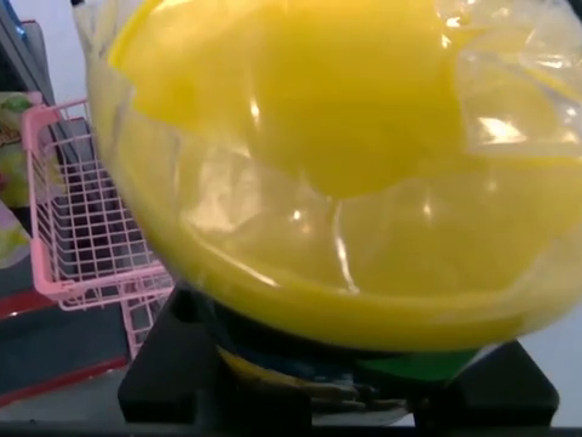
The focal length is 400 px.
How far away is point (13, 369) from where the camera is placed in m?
0.941

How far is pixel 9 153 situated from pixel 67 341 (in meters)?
0.535

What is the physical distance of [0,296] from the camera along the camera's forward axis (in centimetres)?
65.0

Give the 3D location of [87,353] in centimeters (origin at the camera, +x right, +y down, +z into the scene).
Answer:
(-50.6, 33.7, 97.6)

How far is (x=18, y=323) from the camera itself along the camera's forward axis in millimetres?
976

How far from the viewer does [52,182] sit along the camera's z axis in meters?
0.623

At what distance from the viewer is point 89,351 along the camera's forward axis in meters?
0.978

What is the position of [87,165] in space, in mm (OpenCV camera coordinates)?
(-367, -95, 708)

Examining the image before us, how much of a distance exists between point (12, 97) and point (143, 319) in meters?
0.653

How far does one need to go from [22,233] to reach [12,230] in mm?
20

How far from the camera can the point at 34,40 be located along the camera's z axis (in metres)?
0.878

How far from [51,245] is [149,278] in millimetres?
143

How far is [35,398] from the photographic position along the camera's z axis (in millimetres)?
1008

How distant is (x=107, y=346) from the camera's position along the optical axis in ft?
3.246

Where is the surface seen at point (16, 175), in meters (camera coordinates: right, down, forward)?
(-0.476, -0.075, 0.675)

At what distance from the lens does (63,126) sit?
64.8cm
